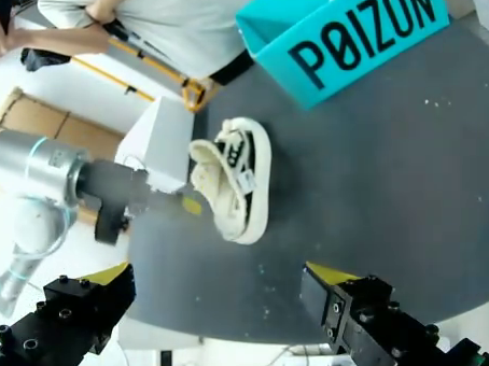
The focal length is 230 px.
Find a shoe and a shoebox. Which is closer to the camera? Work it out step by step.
Shoe: at (236, 181), depth ≈ 36.6 cm
Shoebox: at (348, 18), depth ≈ 22.6 cm
Compare the depths: 22.6 < 36.6
Closer: shoebox
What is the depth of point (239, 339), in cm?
32.3
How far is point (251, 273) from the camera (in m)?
0.364
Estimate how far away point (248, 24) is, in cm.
47.2
